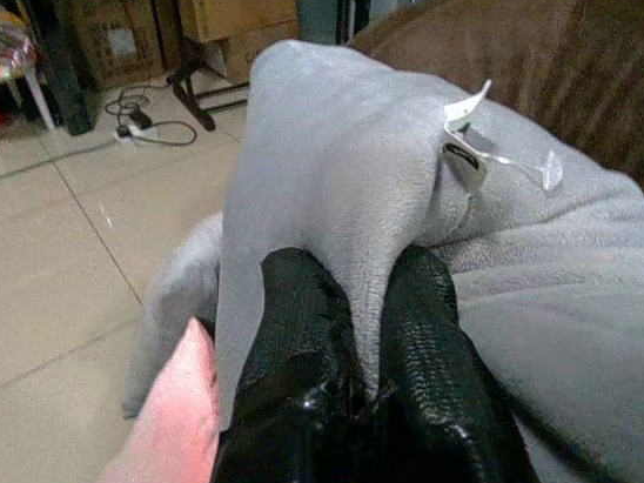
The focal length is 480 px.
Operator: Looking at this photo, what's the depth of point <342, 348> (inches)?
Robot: 2.5 inches
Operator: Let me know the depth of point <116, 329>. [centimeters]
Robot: 102.3 centimeters
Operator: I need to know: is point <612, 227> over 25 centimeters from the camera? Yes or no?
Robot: No
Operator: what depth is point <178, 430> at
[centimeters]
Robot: 56.4 centimeters
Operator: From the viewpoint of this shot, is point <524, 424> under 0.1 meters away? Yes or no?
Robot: Yes
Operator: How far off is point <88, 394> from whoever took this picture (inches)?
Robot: 36.0 inches
